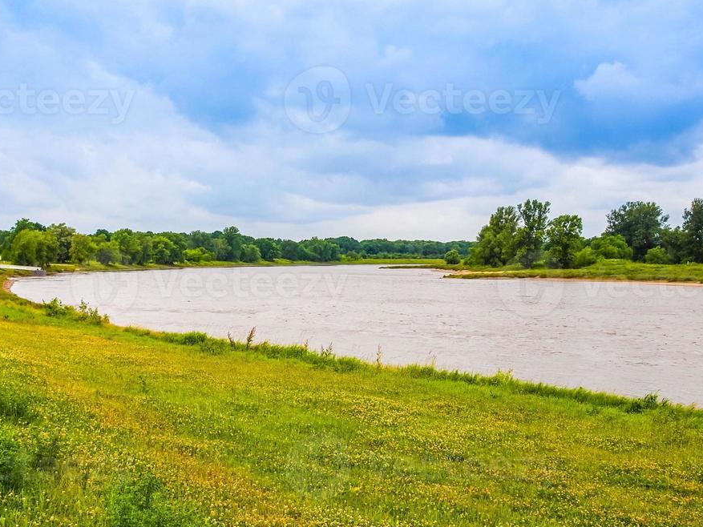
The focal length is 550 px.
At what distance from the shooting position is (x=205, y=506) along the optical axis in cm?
734

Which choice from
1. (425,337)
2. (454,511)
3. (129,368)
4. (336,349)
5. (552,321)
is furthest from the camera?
(552,321)

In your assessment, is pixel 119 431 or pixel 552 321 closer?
pixel 119 431

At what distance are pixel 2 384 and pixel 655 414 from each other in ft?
63.0

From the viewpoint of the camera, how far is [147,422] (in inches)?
478

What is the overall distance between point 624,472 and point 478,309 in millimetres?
56292

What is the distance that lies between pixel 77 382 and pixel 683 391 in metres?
24.5

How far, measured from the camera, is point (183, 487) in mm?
7909

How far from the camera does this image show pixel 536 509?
9.45 metres

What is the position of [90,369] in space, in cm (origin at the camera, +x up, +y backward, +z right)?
(-372, -1819, -909)

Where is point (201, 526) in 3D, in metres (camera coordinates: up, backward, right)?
(-3.21, -6.32, -1.82)

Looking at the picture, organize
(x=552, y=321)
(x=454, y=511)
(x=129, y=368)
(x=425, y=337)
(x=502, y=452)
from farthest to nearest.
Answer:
(x=552, y=321)
(x=425, y=337)
(x=129, y=368)
(x=502, y=452)
(x=454, y=511)

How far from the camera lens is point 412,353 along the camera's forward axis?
109ft

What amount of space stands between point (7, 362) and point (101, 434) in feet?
23.8

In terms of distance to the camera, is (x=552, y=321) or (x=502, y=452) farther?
(x=552, y=321)

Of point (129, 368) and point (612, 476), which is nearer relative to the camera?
point (612, 476)

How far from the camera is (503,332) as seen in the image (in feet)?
148

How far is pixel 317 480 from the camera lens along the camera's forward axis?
31.5ft

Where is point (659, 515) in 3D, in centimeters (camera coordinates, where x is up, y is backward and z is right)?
(-448, -981, 539)

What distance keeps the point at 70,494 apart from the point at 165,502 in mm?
1248

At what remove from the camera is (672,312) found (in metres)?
63.6

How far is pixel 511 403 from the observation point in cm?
1944

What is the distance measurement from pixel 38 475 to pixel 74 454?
4.60 ft
